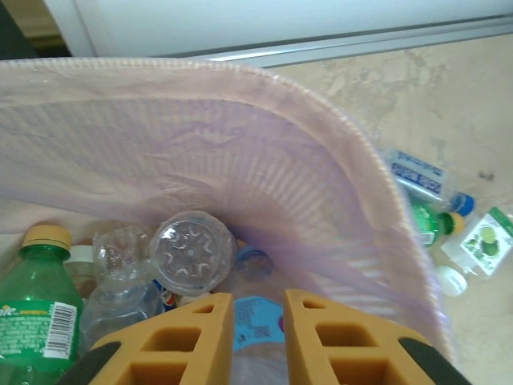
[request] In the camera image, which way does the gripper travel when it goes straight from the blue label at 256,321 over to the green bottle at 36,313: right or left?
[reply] left
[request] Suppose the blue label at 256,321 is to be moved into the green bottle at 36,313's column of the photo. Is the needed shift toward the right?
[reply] no
